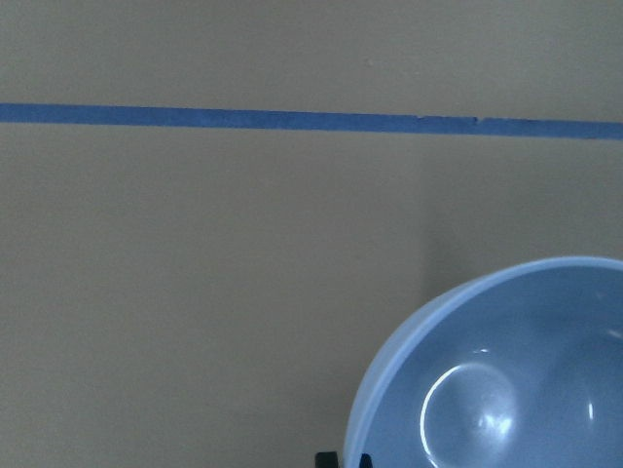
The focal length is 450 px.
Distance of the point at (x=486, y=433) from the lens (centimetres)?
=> roughly 20.5 cm
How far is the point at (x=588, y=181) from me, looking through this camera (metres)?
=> roughly 0.247 m
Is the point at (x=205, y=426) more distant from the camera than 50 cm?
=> no
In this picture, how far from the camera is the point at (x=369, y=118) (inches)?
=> roughly 9.4 in
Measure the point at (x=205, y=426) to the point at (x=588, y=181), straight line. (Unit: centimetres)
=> roughly 24.1 cm
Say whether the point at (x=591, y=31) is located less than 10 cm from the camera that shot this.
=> no
